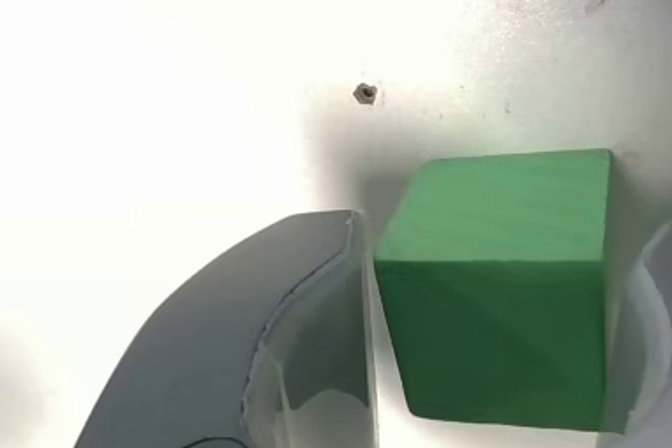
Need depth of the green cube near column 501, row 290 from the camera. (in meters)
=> Around 0.113 meters
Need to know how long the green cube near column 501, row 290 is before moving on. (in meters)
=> Around 0.055 meters
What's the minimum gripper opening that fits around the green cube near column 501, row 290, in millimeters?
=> Around 38 millimeters
